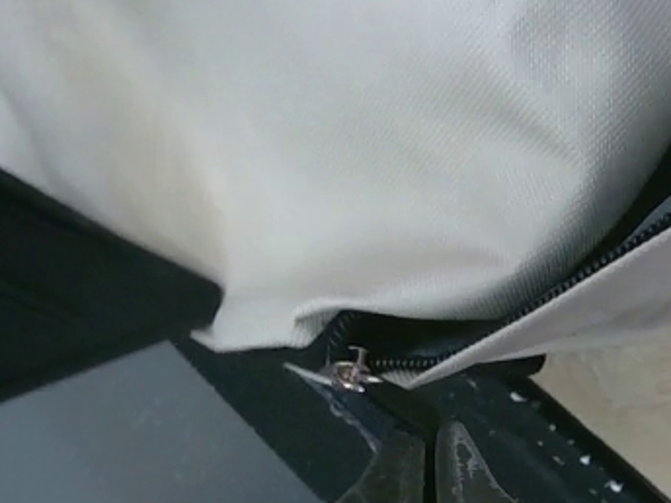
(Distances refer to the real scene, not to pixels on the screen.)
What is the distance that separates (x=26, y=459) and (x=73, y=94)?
1.236 feet

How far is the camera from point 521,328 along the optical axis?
0.142 meters

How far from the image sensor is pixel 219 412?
1.228ft

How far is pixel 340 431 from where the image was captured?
1.075 feet

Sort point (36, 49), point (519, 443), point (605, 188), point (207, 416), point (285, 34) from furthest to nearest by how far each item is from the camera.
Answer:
1. point (207, 416)
2. point (519, 443)
3. point (36, 49)
4. point (285, 34)
5. point (605, 188)

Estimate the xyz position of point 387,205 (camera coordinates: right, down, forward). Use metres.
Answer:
(0.011, -0.009, 0.164)

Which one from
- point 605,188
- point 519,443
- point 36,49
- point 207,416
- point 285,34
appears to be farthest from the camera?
point 207,416

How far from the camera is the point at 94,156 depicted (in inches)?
7.60

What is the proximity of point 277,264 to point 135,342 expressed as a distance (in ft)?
0.142

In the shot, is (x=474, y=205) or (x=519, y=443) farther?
(x=519, y=443)

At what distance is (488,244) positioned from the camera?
5.88 inches

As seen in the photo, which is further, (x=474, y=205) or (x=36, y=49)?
(x=36, y=49)

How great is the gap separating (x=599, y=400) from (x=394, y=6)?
16.6 centimetres

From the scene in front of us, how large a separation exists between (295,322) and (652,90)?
0.300ft

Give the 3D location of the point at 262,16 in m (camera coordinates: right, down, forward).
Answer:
(-0.014, -0.048, 0.167)

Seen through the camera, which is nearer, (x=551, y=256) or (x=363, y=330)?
(x=551, y=256)

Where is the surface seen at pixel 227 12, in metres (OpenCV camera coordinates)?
(-0.022, -0.049, 0.171)

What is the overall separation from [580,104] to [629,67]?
0.010 m

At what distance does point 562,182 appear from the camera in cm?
13.9

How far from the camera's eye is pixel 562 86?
13.5 centimetres

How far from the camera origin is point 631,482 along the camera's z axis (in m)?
0.252

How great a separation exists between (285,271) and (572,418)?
136 mm

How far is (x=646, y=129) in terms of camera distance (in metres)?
0.135
